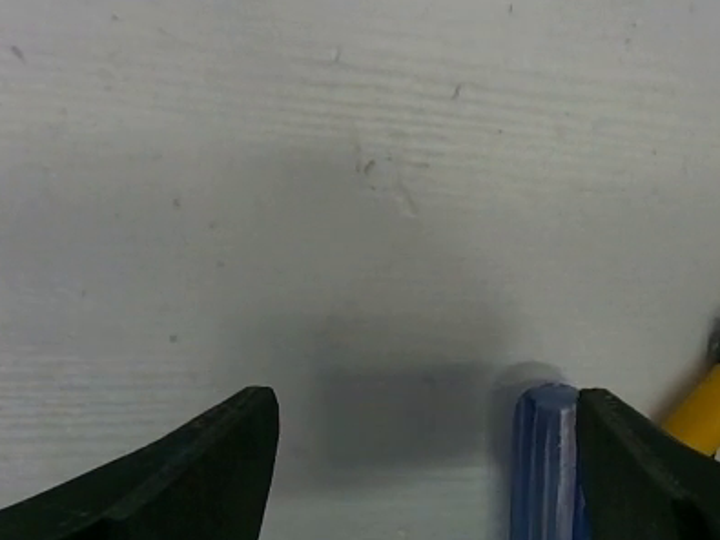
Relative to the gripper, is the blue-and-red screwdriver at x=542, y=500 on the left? No.
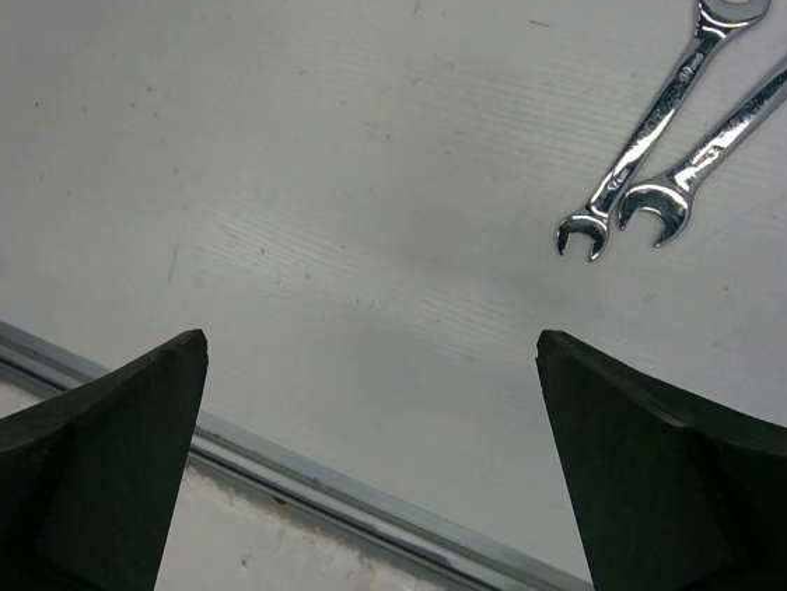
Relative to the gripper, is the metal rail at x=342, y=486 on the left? Yes.
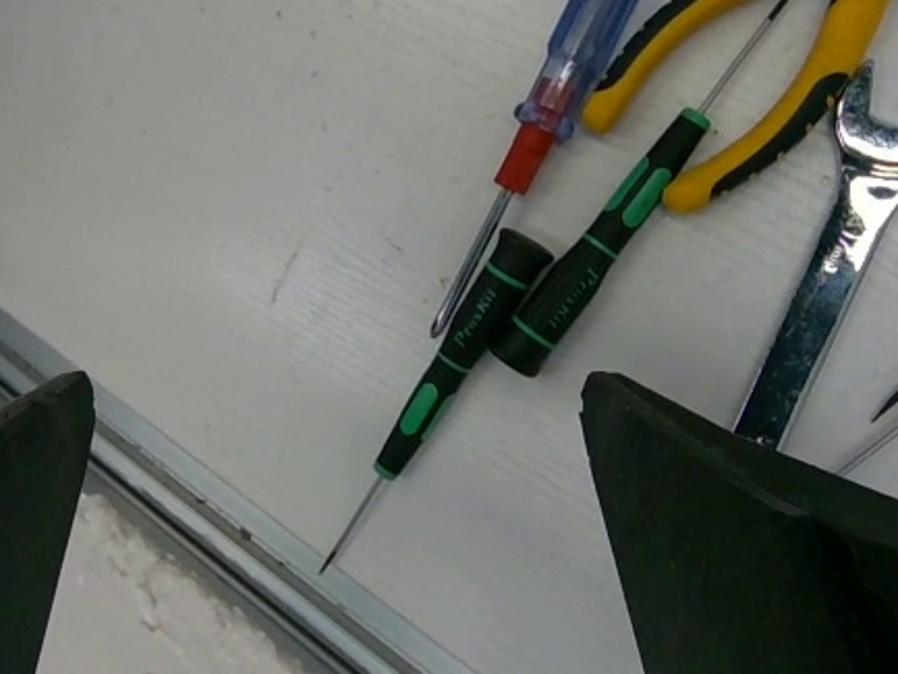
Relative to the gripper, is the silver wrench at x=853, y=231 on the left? No.
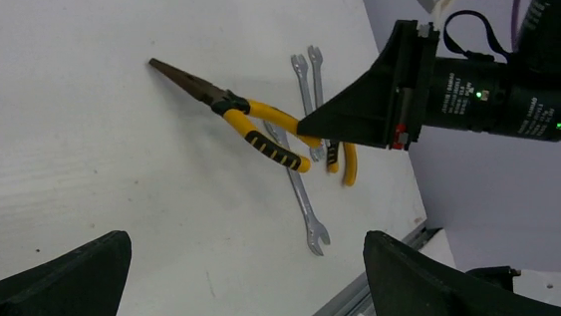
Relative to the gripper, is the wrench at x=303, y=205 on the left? No.
